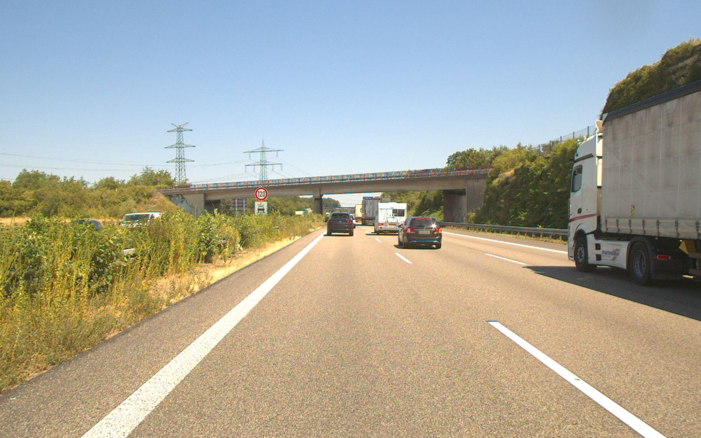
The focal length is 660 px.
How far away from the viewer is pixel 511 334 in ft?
28.0

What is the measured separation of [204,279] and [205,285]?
3.66 feet

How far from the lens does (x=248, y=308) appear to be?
10696mm

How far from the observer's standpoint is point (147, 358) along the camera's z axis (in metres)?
6.96

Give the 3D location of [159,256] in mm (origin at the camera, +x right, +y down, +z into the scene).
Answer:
(-3729, 691, 12854)

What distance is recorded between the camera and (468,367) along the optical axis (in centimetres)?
668

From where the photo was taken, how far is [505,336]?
8.42 m

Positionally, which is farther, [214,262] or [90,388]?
[214,262]

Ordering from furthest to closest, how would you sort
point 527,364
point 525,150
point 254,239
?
1. point 525,150
2. point 254,239
3. point 527,364

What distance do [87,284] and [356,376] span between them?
488cm

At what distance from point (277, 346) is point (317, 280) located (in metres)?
7.48

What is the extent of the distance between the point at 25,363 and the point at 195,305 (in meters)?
4.62

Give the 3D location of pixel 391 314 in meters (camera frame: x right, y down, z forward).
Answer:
(0.64, 1.42, 10.21)

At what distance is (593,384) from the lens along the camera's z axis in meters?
6.00

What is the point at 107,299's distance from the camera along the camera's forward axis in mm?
10772

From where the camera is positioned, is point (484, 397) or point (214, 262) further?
point (214, 262)

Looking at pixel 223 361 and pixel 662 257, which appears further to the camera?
pixel 662 257

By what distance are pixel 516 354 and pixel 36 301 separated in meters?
5.85

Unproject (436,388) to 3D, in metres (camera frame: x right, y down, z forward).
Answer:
(0.76, 1.44, 5.82)

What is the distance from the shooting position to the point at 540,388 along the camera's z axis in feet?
19.2

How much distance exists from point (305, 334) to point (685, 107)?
9451 mm

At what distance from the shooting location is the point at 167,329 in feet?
28.5

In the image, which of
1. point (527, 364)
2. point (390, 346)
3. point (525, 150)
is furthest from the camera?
point (525, 150)
